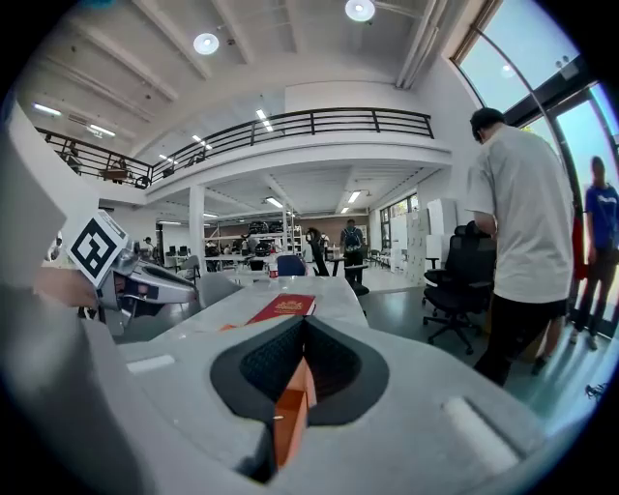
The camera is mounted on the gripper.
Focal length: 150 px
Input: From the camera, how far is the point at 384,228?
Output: Approx. 487 cm.
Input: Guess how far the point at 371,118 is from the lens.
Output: Approx. 222 cm.
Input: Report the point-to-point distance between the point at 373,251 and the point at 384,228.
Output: Approx. 92 cm.
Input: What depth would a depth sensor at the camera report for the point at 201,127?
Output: Approx. 360 cm.
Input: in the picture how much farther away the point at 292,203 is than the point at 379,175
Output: Approx. 164 cm.
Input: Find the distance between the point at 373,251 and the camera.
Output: Approx. 505 cm.
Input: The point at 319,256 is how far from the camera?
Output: Approx. 149 cm.
